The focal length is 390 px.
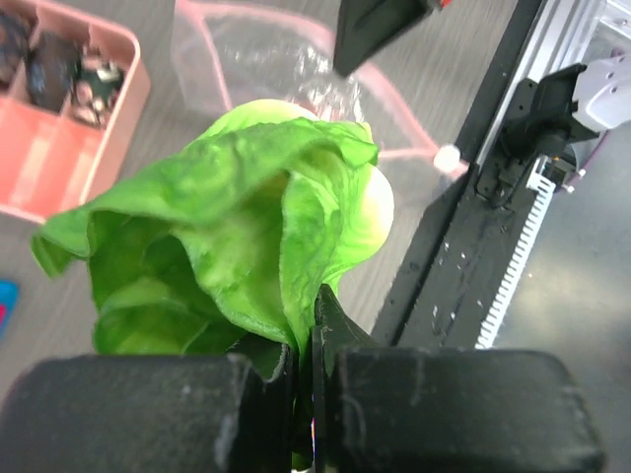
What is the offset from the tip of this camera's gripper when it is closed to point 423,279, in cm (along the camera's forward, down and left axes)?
(40.5, 4.0, -15.7)

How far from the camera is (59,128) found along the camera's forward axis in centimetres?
44.0

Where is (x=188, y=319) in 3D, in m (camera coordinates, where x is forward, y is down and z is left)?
(0.112, 0.024, 0.037)

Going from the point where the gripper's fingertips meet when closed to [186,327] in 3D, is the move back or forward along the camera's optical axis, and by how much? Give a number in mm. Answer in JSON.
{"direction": "back", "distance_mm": 37}

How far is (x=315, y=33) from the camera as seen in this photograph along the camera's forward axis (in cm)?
28.9

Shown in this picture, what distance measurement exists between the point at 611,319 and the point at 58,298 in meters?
0.778

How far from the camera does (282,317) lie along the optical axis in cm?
9.3

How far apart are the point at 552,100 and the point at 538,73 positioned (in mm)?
187

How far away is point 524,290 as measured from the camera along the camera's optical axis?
56.3 cm

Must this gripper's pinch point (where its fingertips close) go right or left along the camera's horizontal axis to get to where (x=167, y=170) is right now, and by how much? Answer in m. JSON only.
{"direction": "left", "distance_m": 0.034}

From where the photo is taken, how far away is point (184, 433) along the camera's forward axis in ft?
0.098

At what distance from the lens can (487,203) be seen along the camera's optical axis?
566mm

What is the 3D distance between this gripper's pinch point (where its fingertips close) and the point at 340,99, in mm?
211

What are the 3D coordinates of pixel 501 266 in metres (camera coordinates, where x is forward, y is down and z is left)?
(0.561, 0.041, -0.269)

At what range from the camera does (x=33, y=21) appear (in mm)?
448

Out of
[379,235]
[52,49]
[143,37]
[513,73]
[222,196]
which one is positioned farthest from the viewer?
[513,73]

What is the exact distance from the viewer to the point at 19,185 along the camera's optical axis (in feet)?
1.510

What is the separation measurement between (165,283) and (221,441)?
0.291ft

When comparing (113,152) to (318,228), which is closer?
(318,228)

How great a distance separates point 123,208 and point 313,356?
0.054 meters

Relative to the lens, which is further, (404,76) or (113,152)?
(404,76)

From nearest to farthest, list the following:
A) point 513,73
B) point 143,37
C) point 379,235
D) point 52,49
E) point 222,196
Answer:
point 222,196 → point 379,235 → point 52,49 → point 143,37 → point 513,73

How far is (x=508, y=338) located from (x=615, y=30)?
20.74 inches

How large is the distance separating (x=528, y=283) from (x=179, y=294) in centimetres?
57.7

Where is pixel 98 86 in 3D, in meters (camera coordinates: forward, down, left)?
(0.426, -0.170, 0.243)

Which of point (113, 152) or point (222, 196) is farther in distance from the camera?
point (113, 152)

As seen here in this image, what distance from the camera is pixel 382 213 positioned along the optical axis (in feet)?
0.481
